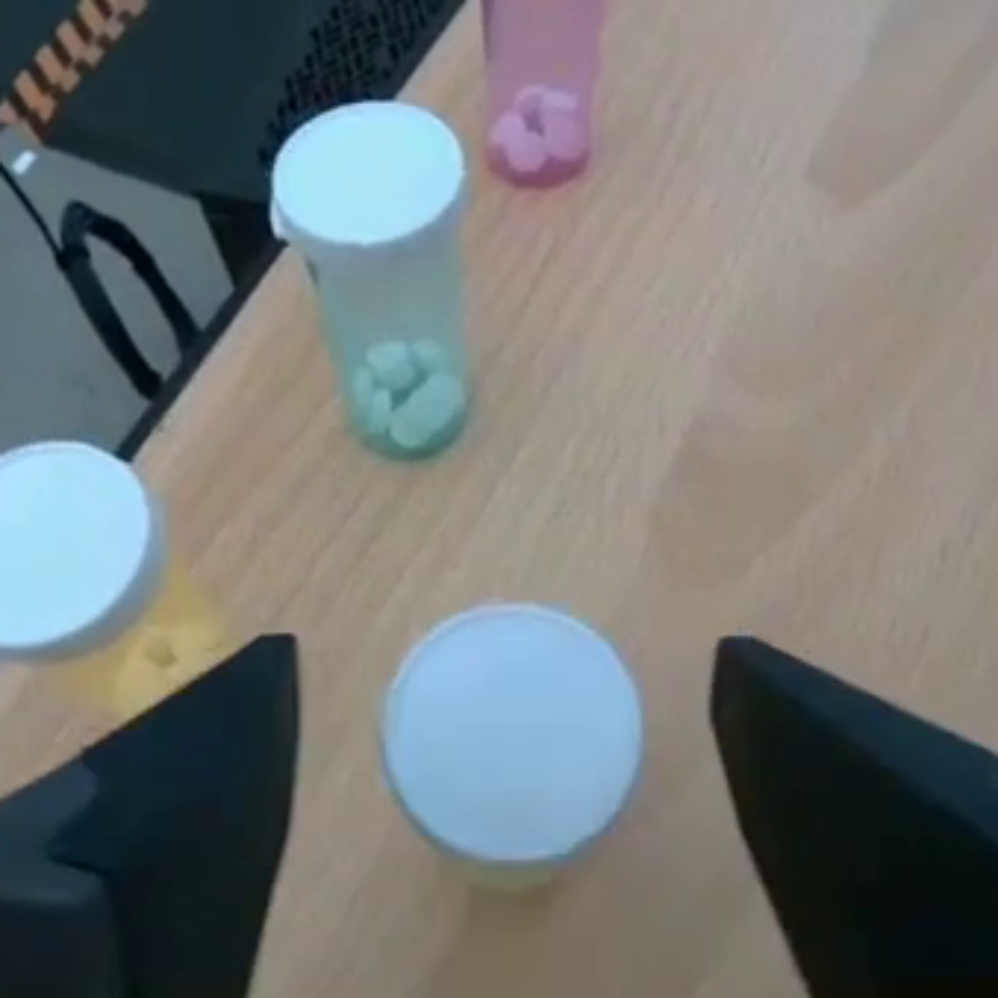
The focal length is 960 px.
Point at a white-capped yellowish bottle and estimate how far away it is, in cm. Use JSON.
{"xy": [510, 734], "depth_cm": 9.5}
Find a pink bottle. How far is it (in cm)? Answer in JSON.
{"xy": [543, 75], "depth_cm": 19.0}
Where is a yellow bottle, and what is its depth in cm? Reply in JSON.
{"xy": [45, 549], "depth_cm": 10.9}
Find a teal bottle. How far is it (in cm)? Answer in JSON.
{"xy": [372, 269], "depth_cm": 13.5}
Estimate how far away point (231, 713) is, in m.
0.085
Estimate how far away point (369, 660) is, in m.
0.162
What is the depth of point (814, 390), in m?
0.180
